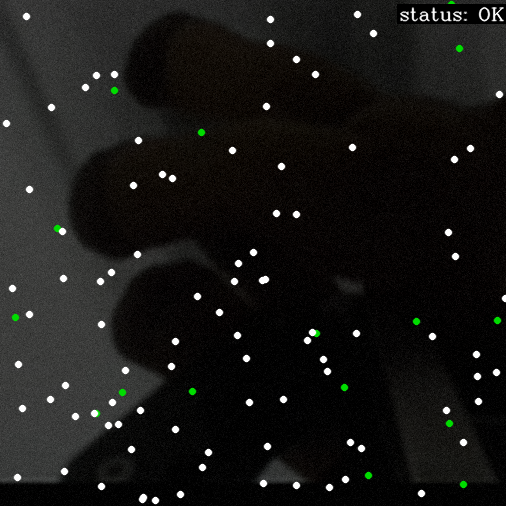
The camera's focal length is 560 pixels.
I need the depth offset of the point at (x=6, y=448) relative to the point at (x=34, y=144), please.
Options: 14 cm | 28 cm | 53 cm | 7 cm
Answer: 7 cm
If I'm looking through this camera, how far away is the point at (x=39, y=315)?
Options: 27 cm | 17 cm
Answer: 27 cm
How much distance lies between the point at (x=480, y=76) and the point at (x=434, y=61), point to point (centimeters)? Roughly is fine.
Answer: 2 cm
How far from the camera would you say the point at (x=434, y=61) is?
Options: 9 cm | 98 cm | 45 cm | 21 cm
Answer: 21 cm
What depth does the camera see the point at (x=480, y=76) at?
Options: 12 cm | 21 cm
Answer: 21 cm
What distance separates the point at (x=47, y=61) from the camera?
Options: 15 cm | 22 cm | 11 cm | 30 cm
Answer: 22 cm
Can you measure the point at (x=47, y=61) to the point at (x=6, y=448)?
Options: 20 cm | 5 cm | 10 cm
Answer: 20 cm
